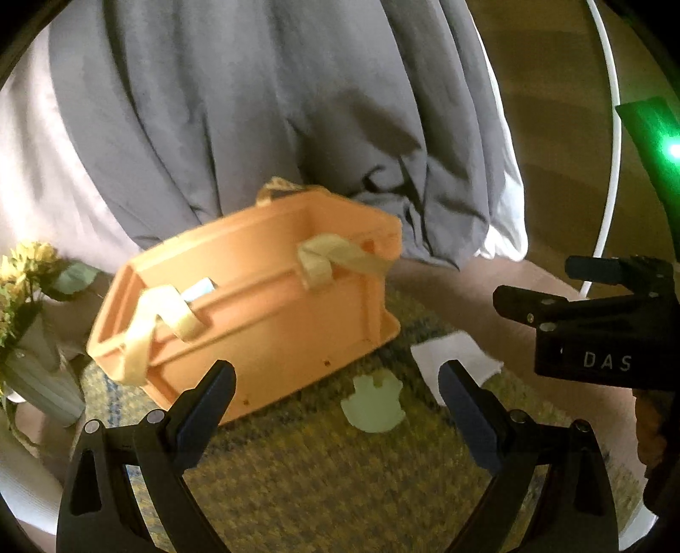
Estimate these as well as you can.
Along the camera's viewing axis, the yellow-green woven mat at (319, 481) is 175 millimeters out.
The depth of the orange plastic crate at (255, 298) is 187 millimeters.
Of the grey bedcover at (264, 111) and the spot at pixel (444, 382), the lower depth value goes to the spot at pixel (444, 382).
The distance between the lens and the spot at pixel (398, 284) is 394 millimeters.
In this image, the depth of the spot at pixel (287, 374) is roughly 251 millimeters.
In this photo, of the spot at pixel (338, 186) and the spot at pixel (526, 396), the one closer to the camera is the spot at pixel (526, 396).
